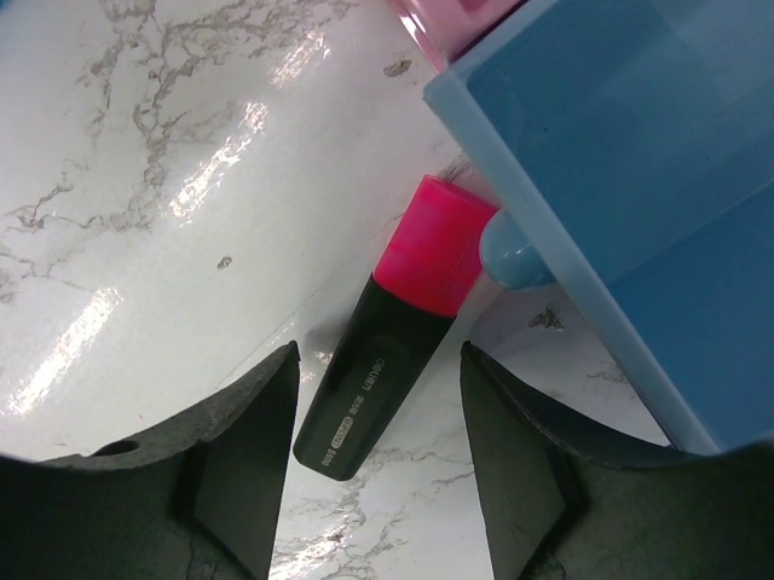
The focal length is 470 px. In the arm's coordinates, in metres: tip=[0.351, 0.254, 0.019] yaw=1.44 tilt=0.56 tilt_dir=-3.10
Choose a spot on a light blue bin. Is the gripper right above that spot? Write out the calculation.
Light blue bin: pixel (613, 120)
Where the gripper would land: (378, 356)
Error right in the image ≈ 0.061 m
Error up in the image ≈ 0.071 m
Image right, in the arm's axes = (cos(yaw), sin(yaw)) = (cos(1.44), sin(1.44)) = (0.130, 0.991)
Image up, in the arm's axes = (-sin(yaw), cos(yaw)) = (-0.991, 0.130)
Move = error right · image right + error up · image up = 0.061 · (0.130, 0.991) + 0.071 · (-0.991, 0.130) = (-0.062, 0.070) m
Target = tip + move = (0.351, 0.254) + (-0.062, 0.070) = (0.289, 0.324) m
Distance to move = √((-0.062)² + 0.070²) = 0.094 m
Lined up (within 0.02 m)? 0.094 ≥ 0.02, so no
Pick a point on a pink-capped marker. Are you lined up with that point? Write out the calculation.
Pink-capped marker: pixel (428, 268)
Where the gripper would land: (378, 356)
Error right in the image ≈ 0.015 m
Error up in the image ≈ 0.032 m
Image right, in the arm's axes = (cos(yaw), sin(yaw)) = (cos(1.44), sin(1.44)) = (0.130, 0.991)
Image up, in the arm's axes = (-sin(yaw), cos(yaw)) = (-0.991, 0.130)
Move = error right · image right + error up · image up = 0.015 · (0.130, 0.991) + 0.032 · (-0.991, 0.130) = (-0.030, 0.019) m
Target = tip + move = (0.351, 0.254) + (-0.030, 0.019) = (0.321, 0.273) m
Distance to move = √((-0.030)² + 0.019²) = 0.036 m
Lined up (within 0.02 m)? 0.036 ≥ 0.02, so no
